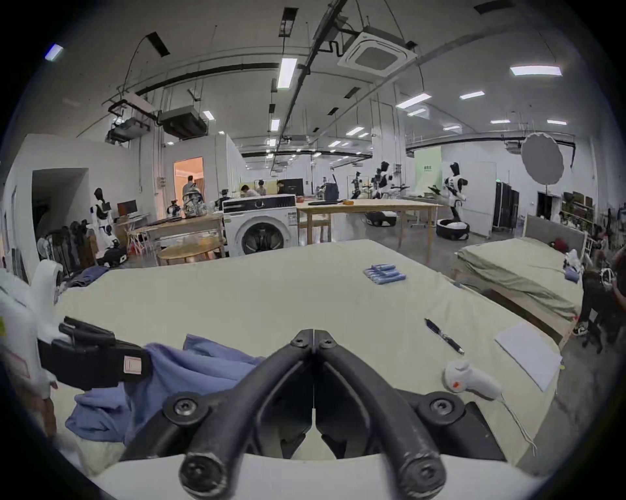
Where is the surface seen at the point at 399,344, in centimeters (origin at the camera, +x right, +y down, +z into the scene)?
(19.1, 20.9, 34.6)

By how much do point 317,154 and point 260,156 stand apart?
7.649 feet

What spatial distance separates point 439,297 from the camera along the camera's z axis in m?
0.491

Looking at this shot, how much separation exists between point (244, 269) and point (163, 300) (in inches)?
14.34

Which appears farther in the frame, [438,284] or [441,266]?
[441,266]

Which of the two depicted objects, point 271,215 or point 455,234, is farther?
point 455,234

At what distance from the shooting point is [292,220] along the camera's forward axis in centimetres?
148.4

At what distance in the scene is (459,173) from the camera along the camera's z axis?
271.2 centimetres

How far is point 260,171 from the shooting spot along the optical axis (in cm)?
693.6

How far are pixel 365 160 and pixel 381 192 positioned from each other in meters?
3.843

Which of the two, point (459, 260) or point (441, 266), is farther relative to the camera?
point (441, 266)

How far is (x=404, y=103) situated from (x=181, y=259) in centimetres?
602.2

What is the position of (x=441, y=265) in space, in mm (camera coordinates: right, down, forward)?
(1711, 208, 2085)

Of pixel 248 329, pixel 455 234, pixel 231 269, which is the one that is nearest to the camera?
pixel 248 329

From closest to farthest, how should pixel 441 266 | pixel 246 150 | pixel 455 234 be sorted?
pixel 441 266 → pixel 455 234 → pixel 246 150

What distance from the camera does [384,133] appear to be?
5432 mm

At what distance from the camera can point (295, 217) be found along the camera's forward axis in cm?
148.0

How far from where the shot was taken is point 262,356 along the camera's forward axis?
339 millimetres

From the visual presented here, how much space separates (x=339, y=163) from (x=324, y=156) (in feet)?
2.317

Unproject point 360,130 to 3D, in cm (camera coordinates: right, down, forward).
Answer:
(199.3, -503.0, 660.1)

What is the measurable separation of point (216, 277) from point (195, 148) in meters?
6.402

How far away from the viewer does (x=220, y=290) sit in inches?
23.43

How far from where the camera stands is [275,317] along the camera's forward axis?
464 mm
